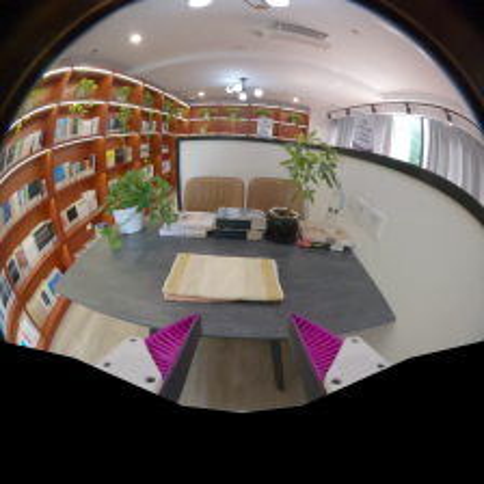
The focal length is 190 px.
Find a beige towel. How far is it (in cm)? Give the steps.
Location: (223, 277)
Endpoints: (167, 277), (277, 277)
Span in the image = 277 − 167 = 110 px
Real span ≈ 33.0 cm
Distance = focal length × real span / span in the image = 190 × 33.0 / 110 = 57.0 cm
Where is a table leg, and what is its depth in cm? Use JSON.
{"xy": [277, 364], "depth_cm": 75.5}
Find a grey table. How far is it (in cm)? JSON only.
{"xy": [109, 288], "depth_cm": 47.1}
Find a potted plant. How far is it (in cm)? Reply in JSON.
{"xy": [135, 202], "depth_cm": 71.3}
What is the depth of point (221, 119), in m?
4.173
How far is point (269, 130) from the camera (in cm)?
157.0
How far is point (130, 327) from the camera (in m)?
1.151
